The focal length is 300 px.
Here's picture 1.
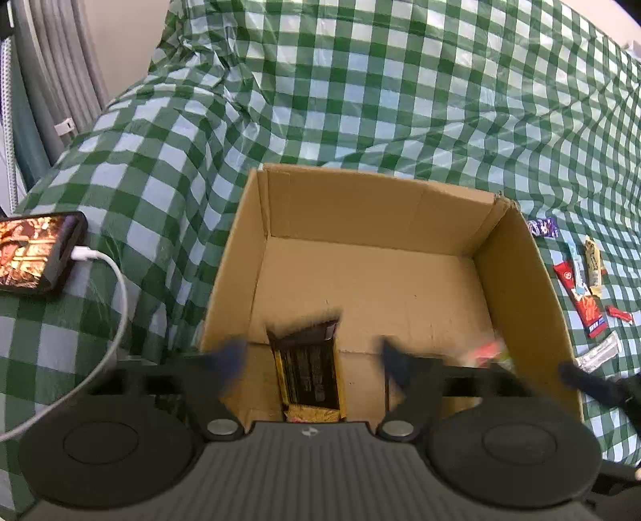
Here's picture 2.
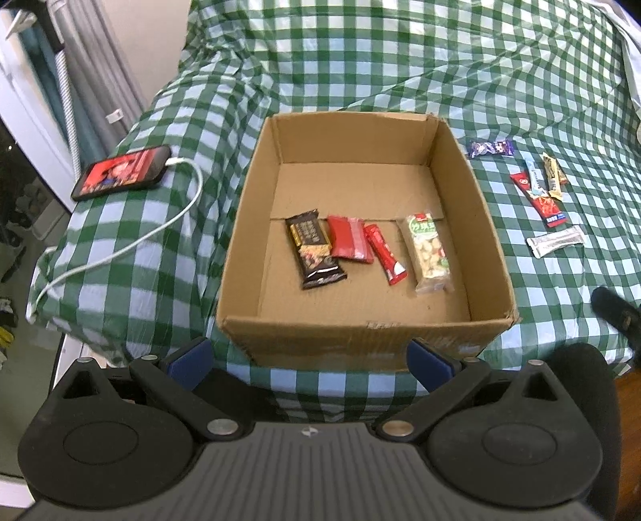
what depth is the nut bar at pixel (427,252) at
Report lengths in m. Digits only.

0.344

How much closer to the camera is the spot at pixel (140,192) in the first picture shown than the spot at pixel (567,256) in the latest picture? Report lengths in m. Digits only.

0.124

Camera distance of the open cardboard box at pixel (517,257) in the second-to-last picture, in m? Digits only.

0.251

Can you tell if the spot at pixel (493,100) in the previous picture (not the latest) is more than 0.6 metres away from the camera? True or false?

False

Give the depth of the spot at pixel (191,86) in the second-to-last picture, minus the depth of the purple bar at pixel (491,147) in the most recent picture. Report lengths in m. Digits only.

-0.144

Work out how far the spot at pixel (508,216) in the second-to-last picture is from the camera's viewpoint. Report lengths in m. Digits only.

0.264

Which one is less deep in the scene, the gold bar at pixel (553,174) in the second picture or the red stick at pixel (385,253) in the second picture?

red stick

